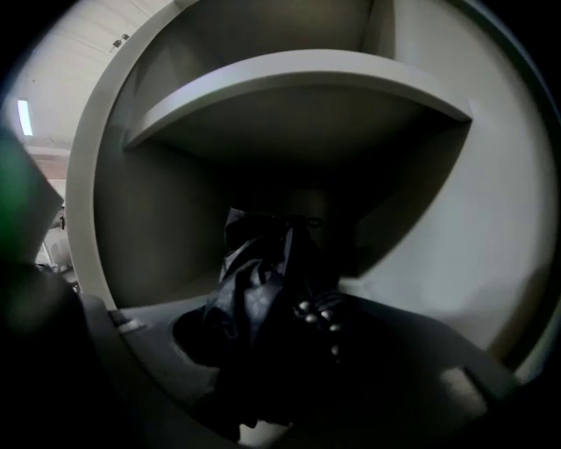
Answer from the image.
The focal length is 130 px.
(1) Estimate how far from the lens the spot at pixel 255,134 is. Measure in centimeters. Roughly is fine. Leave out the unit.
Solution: 13
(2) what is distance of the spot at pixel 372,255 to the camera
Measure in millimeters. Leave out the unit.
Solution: 188
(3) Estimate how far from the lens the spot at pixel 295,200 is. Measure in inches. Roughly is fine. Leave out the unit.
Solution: 15
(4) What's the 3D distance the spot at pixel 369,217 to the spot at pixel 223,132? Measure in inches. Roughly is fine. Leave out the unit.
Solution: 10
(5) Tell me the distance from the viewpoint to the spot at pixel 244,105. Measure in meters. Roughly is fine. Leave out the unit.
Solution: 0.09
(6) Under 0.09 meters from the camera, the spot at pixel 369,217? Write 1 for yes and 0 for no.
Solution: 0
